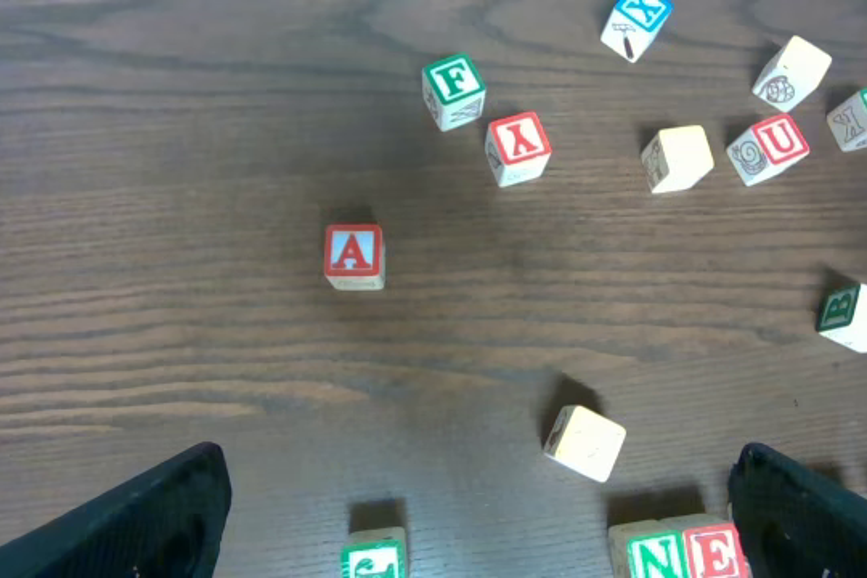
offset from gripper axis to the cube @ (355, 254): left by 0.065 metres and down by 0.036 metres
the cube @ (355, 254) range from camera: 0.285 metres
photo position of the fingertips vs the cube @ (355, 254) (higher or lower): lower
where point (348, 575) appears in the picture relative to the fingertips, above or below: below
